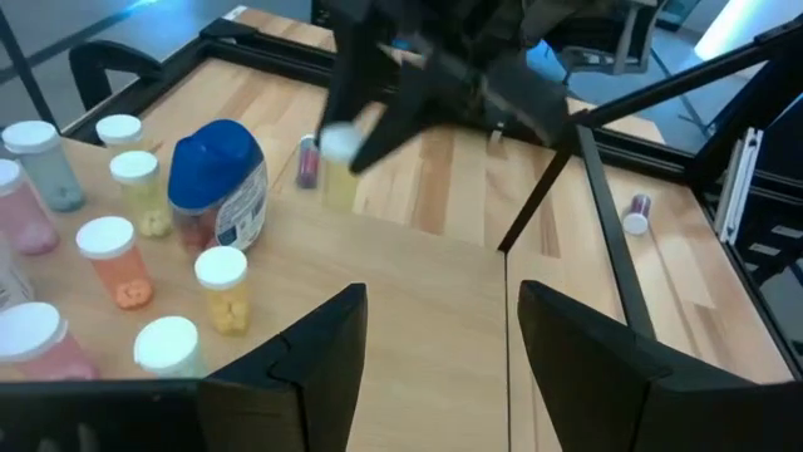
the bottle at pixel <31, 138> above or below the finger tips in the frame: above
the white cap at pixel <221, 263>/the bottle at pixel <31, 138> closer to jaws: white cap
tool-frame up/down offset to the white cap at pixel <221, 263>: 37 mm down
